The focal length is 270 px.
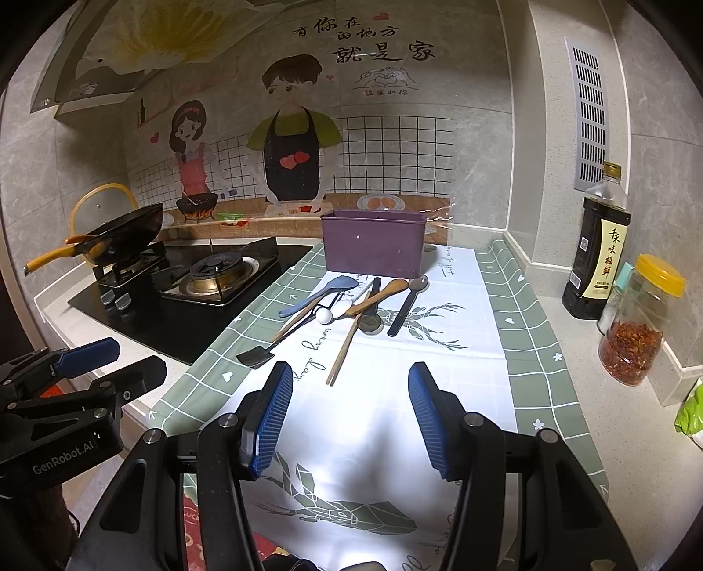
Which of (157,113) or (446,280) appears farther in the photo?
(157,113)

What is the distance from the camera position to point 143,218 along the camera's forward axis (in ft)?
1.874

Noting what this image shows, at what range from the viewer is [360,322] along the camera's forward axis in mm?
378

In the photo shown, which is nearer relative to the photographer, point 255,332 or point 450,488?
point 450,488

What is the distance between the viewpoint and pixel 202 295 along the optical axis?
462mm

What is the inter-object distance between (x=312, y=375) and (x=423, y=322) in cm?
17.3

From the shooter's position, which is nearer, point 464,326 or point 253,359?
point 253,359

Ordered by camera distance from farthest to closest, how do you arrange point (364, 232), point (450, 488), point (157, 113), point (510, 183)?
point (157, 113), point (510, 183), point (364, 232), point (450, 488)

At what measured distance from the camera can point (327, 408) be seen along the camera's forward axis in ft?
0.841

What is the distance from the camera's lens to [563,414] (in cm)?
20.2

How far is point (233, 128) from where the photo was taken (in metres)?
0.613

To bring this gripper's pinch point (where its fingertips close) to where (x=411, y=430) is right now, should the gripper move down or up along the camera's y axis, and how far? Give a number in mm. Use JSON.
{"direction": "down", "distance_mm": 87}

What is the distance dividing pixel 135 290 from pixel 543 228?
874mm

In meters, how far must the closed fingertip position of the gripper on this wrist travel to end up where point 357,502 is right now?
0.131

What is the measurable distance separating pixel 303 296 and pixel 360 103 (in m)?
0.466

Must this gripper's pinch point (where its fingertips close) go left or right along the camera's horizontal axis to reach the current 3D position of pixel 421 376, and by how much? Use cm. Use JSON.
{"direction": "right", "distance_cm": 2.8}

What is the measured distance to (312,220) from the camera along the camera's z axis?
693 mm

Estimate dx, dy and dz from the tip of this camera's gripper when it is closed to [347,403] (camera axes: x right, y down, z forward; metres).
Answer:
(-0.004, 0.071, 0.131)

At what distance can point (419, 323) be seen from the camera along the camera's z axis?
14.61 inches

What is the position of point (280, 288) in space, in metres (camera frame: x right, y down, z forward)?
(-0.124, -0.017, 0.469)

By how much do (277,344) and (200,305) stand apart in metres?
0.202

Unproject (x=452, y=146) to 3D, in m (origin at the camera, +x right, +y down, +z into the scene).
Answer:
(0.230, -0.343, 0.512)

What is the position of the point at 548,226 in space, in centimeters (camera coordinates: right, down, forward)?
(34.4, -12.4, 36.4)

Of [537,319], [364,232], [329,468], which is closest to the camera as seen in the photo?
[329,468]

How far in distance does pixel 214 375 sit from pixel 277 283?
230 mm

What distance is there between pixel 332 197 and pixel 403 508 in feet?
2.152

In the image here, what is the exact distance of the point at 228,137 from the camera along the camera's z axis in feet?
2.067
